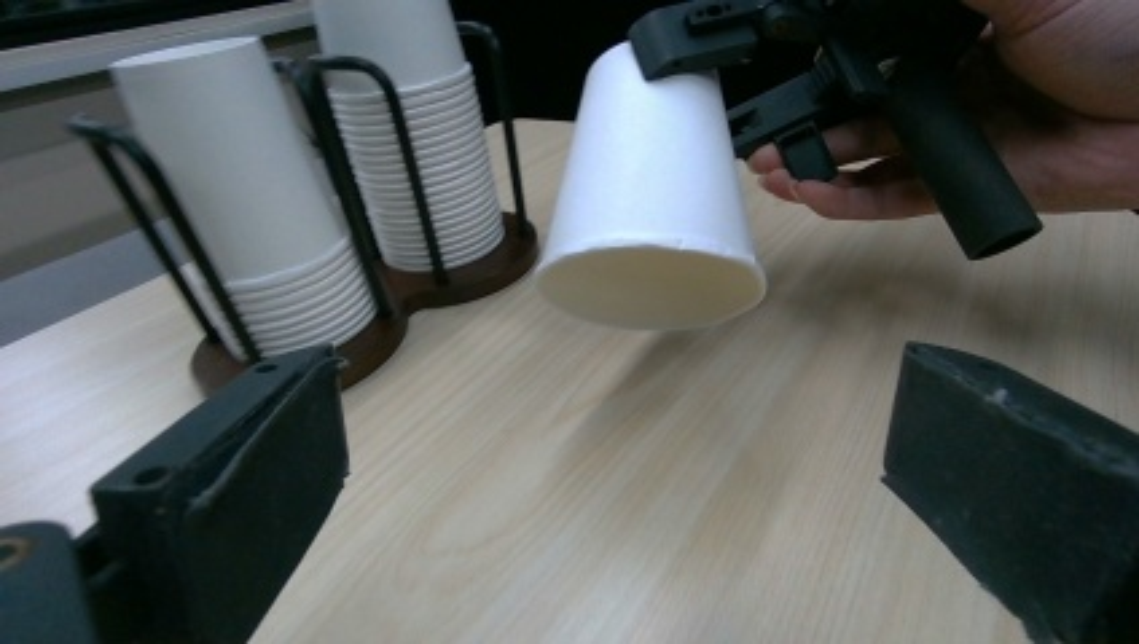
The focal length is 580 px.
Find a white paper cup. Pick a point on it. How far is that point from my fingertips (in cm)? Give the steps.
Where the fingertips would meet: at (622, 355), depth ≈ 11.2 cm
White paper cup: at (651, 264), depth ≈ 17.8 cm
Ahead = object depth - fingertip depth = 17.8 - 11.2 = 6.6 cm
Right of the fingertips ≈ 1.5 cm
Down from the fingertips ≈ -2.4 cm
Distance = √(ahead² + right² + down²) = √(6.6² + 1.5² + (-2.4)²) = 7.2 cm
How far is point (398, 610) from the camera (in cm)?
17.5
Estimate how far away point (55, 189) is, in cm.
124.0
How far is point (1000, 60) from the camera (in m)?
0.216
